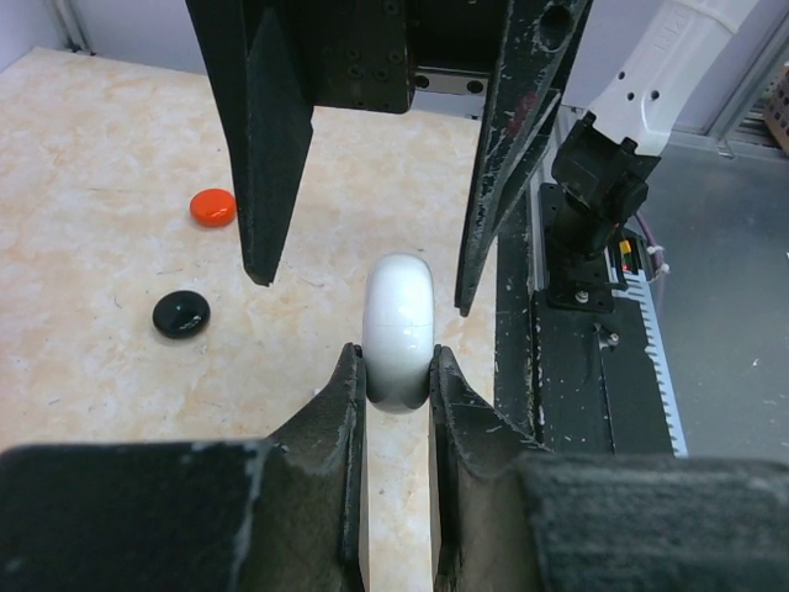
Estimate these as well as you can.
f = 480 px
whats the distance gripper tips -> the white earbud
I need it in cm. Reply in plain English.
=> Straight-line range from the fingertips to the white earbud: 2.5 centimeters.
